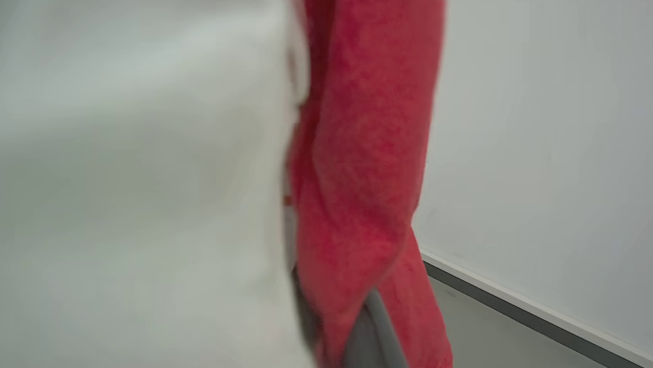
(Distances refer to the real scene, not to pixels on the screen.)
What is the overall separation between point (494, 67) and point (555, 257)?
384 mm

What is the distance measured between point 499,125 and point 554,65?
12.8cm

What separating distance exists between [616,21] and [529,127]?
0.603 feet

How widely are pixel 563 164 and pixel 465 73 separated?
242mm

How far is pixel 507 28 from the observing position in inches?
20.46

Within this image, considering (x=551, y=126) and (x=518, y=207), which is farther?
(x=518, y=207)

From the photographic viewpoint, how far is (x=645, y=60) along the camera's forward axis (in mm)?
400

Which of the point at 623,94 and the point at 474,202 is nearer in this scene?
the point at 623,94

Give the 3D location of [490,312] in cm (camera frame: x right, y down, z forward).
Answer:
(37.2, 29.2, 66.1)

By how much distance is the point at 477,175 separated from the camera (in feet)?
2.119

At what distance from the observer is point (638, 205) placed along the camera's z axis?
451mm

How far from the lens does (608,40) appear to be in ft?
1.391

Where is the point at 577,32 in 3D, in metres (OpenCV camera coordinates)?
(0.370, -0.224, 0.449)

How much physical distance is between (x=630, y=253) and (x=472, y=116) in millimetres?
362

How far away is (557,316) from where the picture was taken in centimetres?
59.8

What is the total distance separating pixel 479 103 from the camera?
59.7 centimetres

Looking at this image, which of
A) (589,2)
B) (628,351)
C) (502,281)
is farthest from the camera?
(502,281)

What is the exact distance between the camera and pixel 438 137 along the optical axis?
2.255ft

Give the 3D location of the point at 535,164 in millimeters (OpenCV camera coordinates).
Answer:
(381, -37, 551)

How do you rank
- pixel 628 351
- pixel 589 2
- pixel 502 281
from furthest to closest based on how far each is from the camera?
pixel 502 281
pixel 628 351
pixel 589 2

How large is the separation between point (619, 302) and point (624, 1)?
0.489m

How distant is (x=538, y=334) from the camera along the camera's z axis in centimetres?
59.1
